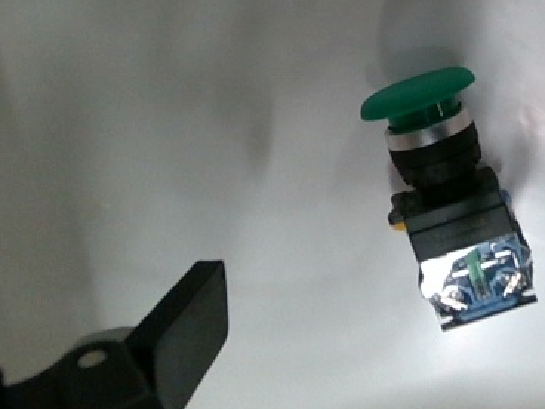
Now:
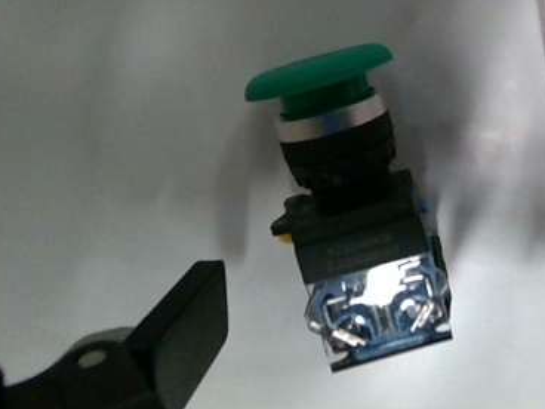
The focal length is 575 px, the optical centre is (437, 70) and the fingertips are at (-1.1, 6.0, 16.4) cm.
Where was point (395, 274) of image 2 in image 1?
[488, 251]
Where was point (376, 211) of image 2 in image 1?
[470, 203]
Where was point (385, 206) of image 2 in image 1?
[477, 199]
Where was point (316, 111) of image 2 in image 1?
[417, 127]
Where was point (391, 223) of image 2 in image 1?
[483, 211]
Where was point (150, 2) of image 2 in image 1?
[269, 42]
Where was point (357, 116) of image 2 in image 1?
[450, 128]
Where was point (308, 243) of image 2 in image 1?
[419, 230]
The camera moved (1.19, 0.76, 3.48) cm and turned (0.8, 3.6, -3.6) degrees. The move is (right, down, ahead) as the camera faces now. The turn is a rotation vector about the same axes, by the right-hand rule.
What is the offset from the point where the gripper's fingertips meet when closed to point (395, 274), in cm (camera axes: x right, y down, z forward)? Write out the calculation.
Same point in image 1: (488, 251)
Lens distortion: small
Without the rotation = (488, 251) rotated by (-0.8, -3.6, 3.6) degrees = (440, 261)
Parallax in x = 440 - 395 = 45 px
Pixels from centre = 440 - 437 = 3 px
Depth = (focal length · move right - pixels from centre · move ahead) / parallax = (575 · 1.19 - 3 · 3.48) / 45 = (684.25 - 10.44) / 45 = 673.81 / 45 = 15.0 cm
Right of the camera = (x - centre x) · depth / focal length = (395 - 437) · 15.0 / 575 = -1.1 cm
Down from the camera = (y - centre y) · depth / focal length = (274 - 70) · 15.0 / 575 = 5.3 cm
From the fingertips = (right, down, depth) - fingertips = (-1.1, 5.3, 15.0) - (-1.1, 6.0, 16.4) = (0.0, -0.7, -1.4) cm
Would closing now pinch that exact spot? yes
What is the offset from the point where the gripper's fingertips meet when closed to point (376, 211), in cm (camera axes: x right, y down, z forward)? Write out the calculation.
Same point in image 1: (470, 203)
Lens distortion: small
Without the rotation = (470, 203) rotated by (-0.8, -3.6, 3.6) degrees = (425, 212)
Parallax in x = 425 - 376 = 49 px
Pixels from centre = 425 - 437 = -12 px
Depth = (focal length · move right - pixels from centre · move ahead) / parallax = (575 · 1.19 - (-12) · 3.48) / 49 = (684.25 - (-41.76)) / 49 = 726.01 / 49 = 14.8 cm
Right of the camera = (x - centre x) · depth / focal length = (376 - 437) · 14.8 / 575 = -1.6 cm
Down from the camera = (y - centre y) · depth / focal length = (211 - 70) · 14.8 / 575 = 3.6 cm
From the fingertips = (right, down, depth) - fingertips = (-1.6, 3.6, 14.8) - (-1.1, 6.0, 16.4) = (-0.5, -2.4, -1.6) cm
Would closing now pinch that exact spot? no
